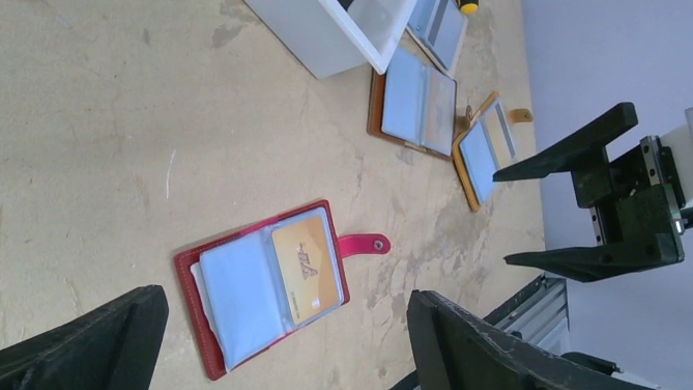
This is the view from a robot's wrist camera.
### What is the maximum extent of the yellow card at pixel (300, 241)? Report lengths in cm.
8.5 cm

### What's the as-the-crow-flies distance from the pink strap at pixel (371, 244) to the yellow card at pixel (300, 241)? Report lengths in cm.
7.7 cm

